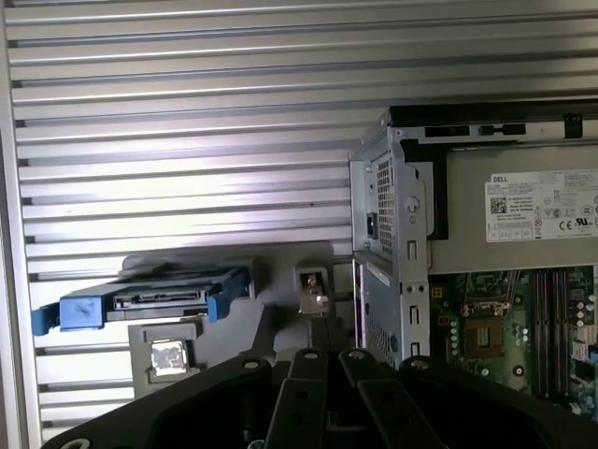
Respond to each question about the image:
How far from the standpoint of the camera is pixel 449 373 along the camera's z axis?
10.9 cm

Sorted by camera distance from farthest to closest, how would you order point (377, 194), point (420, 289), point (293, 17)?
1. point (293, 17)
2. point (377, 194)
3. point (420, 289)

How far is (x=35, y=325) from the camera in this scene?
0.220 m

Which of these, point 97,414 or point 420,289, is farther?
point 97,414

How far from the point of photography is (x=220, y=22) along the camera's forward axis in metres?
0.374

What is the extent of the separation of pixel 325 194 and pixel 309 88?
0.109m

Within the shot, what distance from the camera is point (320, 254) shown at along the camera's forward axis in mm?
385

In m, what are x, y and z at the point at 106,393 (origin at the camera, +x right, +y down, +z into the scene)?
(-0.207, 0.176, 0.391)

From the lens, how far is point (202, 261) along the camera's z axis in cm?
38.4

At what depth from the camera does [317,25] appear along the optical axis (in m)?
0.375

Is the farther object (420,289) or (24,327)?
(24,327)

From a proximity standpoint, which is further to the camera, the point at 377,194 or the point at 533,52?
the point at 533,52

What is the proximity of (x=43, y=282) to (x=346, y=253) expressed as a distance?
1.050 ft

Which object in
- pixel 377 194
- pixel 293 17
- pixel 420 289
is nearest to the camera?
pixel 420 289

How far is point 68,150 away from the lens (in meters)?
0.379

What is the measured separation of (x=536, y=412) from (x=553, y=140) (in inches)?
7.49

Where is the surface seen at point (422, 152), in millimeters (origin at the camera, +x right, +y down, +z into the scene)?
(72, -45, 214)

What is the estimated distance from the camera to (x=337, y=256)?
38.6 centimetres

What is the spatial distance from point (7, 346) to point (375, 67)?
484 mm

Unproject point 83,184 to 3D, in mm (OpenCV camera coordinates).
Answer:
(-225, -46, 381)

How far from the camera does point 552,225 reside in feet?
0.753

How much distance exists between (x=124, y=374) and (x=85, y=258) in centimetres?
13.0
